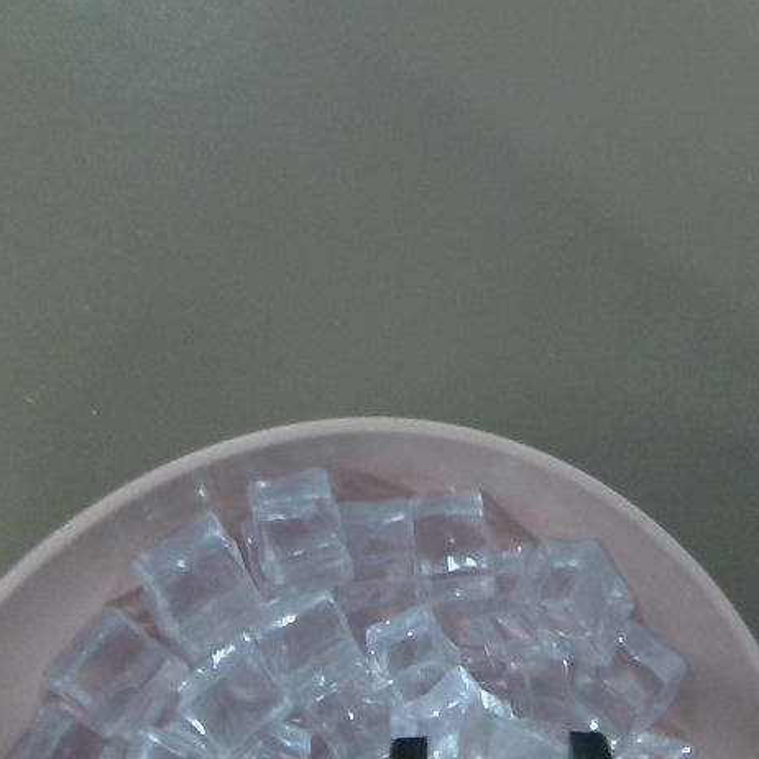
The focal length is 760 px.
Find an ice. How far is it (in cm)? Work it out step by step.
Position in the image: (201, 593)
Opposite edges: (167, 540), (231, 638)
Apparent span = √((231 - 167)² + (638 - 540)²) = 117 px
True span ≈ 3.0 cm
Depth = focal length · true span / apparent span = 760 · 3.0 / 117 = 19.5 cm
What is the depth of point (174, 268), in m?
0.271
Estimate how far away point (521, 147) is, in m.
0.311
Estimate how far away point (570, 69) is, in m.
0.325
